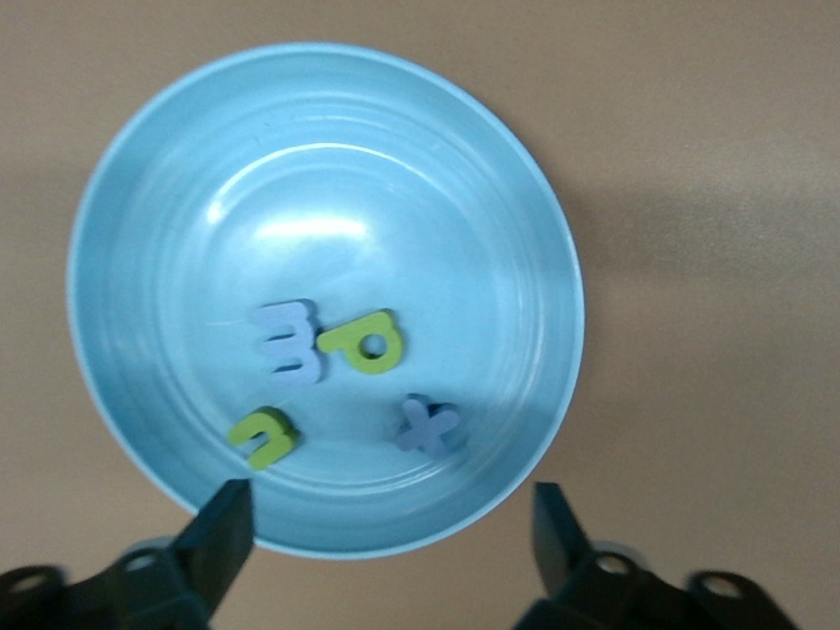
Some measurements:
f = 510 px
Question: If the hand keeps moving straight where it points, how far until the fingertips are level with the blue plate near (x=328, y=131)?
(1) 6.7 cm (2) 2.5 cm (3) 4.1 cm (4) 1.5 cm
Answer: 3

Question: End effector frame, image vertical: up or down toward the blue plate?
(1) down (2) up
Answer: 2

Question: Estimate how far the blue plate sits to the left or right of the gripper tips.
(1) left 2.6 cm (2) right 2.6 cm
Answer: 1

